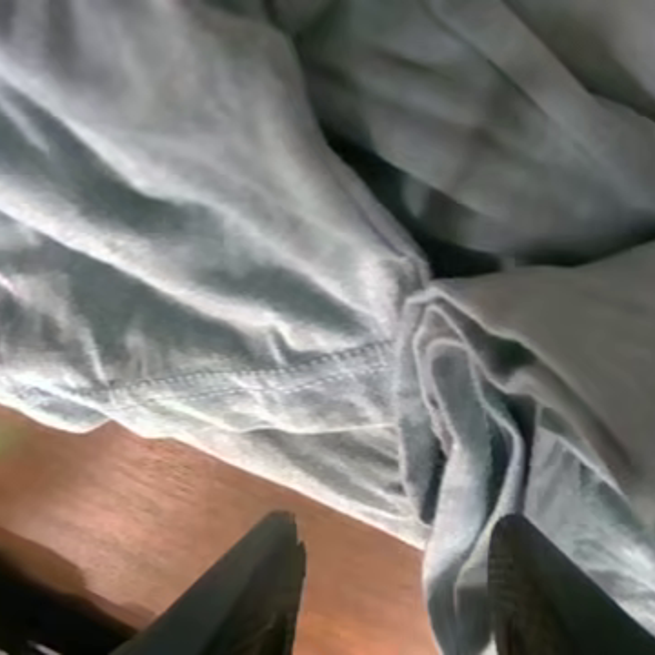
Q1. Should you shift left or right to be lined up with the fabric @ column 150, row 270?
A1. left

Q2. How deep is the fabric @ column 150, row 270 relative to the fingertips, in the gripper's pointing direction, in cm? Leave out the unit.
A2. 5.5

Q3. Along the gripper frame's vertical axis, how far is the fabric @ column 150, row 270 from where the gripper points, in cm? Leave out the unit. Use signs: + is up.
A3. 2.7

